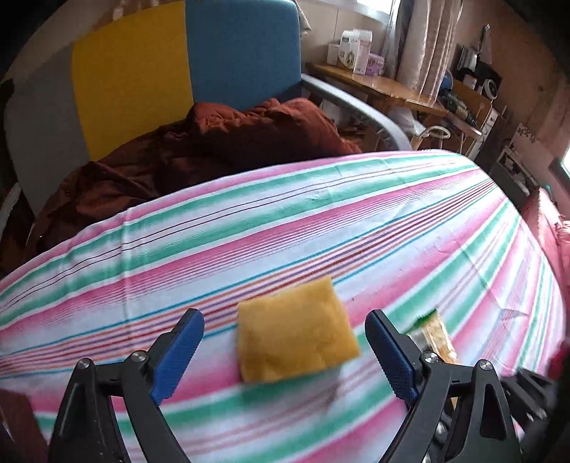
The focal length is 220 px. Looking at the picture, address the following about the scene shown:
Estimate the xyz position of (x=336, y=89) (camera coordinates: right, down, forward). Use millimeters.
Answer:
(168, -509, 548)

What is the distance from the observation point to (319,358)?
0.115 metres

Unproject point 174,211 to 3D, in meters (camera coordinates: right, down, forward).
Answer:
(-0.111, -0.039, 0.201)

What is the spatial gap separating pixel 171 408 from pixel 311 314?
4.68 inches

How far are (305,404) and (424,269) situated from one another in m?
0.169

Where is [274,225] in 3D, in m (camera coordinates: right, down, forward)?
(-0.008, -0.022, 0.201)

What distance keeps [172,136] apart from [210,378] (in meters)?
0.506

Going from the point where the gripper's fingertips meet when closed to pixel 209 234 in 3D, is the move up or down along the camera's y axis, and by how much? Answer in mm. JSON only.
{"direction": "up", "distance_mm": 47}

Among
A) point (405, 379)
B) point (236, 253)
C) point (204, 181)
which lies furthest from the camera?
point (204, 181)

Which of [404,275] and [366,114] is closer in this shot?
[404,275]

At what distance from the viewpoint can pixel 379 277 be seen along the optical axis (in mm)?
180

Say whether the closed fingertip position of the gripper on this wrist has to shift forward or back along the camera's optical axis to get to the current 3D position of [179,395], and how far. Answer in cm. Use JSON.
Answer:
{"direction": "back", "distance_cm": 1.8}

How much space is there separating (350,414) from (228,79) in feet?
2.532

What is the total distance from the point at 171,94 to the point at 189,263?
59.9 centimetres

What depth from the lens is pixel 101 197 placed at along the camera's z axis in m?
0.310

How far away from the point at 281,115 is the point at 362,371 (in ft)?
1.050

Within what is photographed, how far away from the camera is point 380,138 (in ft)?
1.437

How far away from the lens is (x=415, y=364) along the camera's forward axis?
0.066 m

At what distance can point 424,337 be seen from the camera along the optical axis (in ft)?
0.433

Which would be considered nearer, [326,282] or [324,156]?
[326,282]

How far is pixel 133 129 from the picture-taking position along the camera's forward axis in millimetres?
468

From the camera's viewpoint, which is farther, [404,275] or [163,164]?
[163,164]

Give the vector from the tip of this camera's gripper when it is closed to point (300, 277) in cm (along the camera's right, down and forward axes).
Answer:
(1.3, -1.2, 4.3)

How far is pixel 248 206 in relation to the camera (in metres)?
0.212

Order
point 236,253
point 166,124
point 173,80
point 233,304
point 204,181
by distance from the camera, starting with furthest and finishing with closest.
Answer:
point 166,124, point 173,80, point 204,181, point 236,253, point 233,304

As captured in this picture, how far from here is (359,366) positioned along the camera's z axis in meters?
0.137

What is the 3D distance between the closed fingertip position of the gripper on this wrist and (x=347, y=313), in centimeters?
6.0
